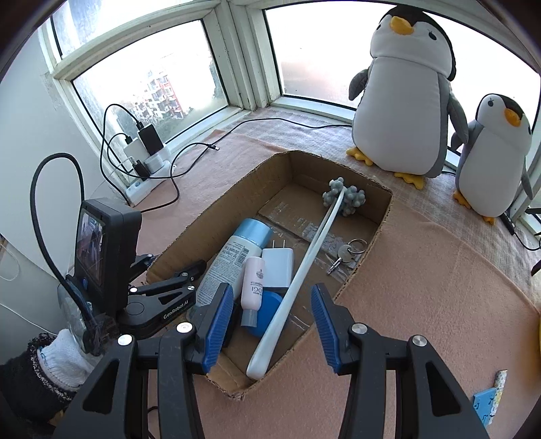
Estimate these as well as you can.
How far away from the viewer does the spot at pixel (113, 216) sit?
About 0.114 m
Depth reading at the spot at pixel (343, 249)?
About 0.238 m
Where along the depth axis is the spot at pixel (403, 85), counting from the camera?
About 0.190 m
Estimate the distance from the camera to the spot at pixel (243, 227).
About 0.250 m
